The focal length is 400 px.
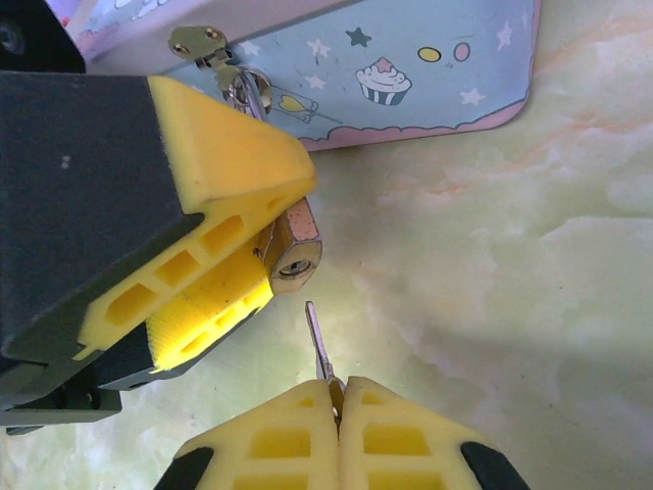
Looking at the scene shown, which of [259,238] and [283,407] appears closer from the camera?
[283,407]

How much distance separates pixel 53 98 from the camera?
0.077 meters

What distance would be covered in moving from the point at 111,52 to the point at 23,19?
0.024 metres

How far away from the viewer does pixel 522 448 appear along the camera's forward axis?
0.097m

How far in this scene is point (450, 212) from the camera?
0.131 m

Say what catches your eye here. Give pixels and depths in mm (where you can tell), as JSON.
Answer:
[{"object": "key", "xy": [319, 342]}, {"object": "padlock", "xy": [294, 243], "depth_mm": 95}]

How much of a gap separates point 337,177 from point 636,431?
12.3cm

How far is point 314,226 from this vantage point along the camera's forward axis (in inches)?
3.86

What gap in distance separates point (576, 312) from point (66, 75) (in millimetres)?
130

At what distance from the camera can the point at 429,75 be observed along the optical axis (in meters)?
0.118

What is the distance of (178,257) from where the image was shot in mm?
83

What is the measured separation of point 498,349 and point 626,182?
2.23 inches

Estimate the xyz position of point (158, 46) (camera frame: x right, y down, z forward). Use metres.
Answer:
(-0.055, -0.064, 0.127)

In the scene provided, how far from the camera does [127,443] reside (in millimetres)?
176

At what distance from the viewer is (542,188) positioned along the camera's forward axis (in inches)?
4.62

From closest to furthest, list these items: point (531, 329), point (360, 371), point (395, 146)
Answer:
point (531, 329) < point (360, 371) < point (395, 146)

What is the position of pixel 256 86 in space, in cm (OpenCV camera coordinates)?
(-2.4, -5.2, 13.0)

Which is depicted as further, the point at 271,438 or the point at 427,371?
the point at 427,371
